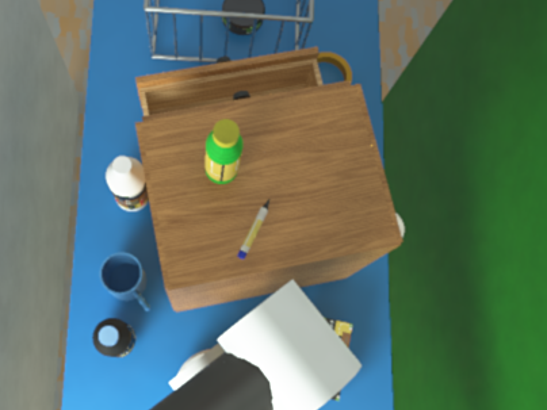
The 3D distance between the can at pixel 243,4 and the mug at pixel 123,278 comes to 0.575 m.
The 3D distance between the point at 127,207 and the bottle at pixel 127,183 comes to 0.120 m.
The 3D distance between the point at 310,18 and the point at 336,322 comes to 0.518 m.
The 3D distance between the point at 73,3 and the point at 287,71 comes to 1.459 m.
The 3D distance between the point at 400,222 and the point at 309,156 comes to 0.328 m.
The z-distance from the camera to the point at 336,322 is 1.124 m.
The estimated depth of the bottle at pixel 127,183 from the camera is 1.056 m.
